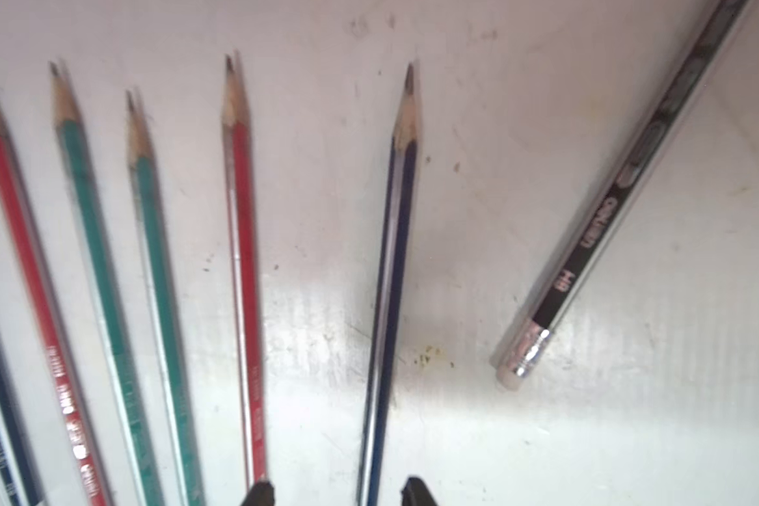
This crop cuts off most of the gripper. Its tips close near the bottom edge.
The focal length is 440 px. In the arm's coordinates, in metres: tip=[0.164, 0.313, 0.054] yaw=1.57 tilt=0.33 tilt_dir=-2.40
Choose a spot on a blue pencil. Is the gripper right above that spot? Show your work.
Blue pencil: pixel (387, 306)
Where the gripper would land: (377, 396)
Error right in the picture ≈ 0.002 m
Error up in the picture ≈ 0.028 m
Picture right, in the arm's axes = (cos(yaw), sin(yaw)) = (cos(1.57), sin(1.57)) = (0.001, 1.000)
Picture up, in the arm's axes = (-sin(yaw), cos(yaw)) = (-1.000, 0.001)
Move = error right × picture right + error up × picture up = 0.002 × (0.001, 1.000) + 0.028 × (-1.000, 0.001) = (-0.028, 0.002) m
New position = tip + move = (0.164, 0.313) + (-0.028, 0.002) = (0.136, 0.315) m
Distance to move = √((-0.028)² + 0.002²) = 0.028 m
Lined up (within 0.02 m)? 0.028 ≥ 0.02, so no
